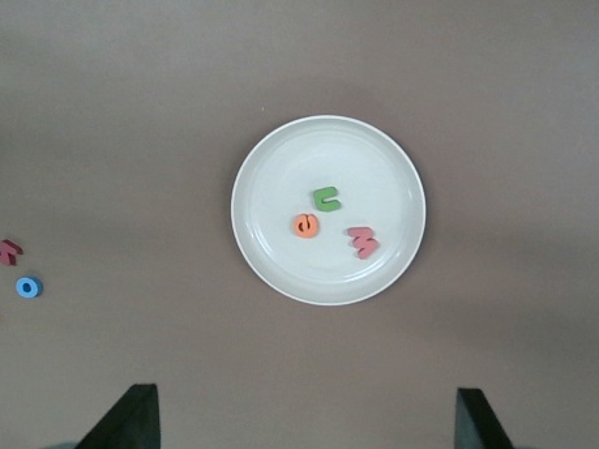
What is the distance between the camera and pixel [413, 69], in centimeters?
49.4 centimeters

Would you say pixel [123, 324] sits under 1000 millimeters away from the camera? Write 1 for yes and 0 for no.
1

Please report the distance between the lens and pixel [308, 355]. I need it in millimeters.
580 millimeters

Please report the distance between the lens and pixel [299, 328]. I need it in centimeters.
57.4 centimeters

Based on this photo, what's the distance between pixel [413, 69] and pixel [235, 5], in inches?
7.4 inches

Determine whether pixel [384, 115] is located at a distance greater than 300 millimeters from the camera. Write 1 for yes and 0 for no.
1

